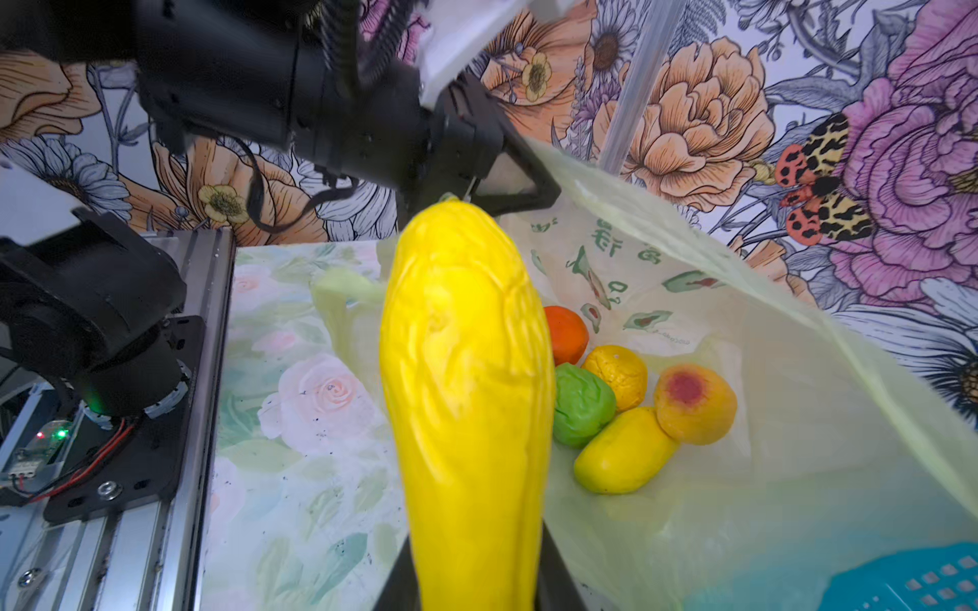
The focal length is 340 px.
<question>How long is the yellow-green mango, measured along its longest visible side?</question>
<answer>9.0 cm</answer>
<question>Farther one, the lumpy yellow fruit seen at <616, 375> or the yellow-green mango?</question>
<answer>the lumpy yellow fruit</answer>
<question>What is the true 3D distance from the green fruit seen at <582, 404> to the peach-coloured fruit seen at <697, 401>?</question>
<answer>10.0 cm</answer>
